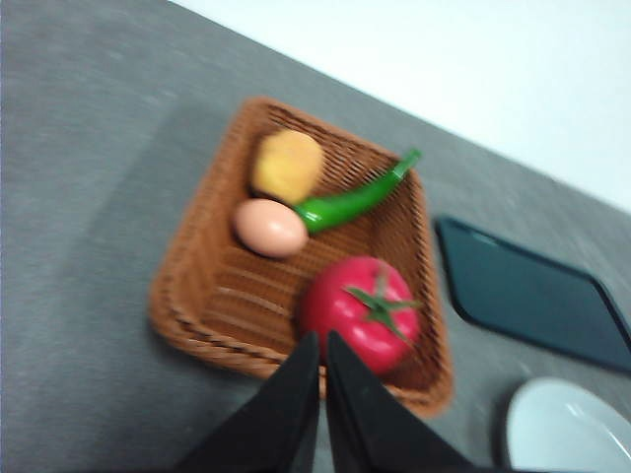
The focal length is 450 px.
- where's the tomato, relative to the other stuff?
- in the brown basket
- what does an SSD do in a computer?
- It stores data on flash memory and keeps it even when the power is off.
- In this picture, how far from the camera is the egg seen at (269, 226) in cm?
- About 34 cm.
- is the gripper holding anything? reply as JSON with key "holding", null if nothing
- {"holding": null}
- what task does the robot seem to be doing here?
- It seems to be picking or sorting food items at a brown basket on a table.
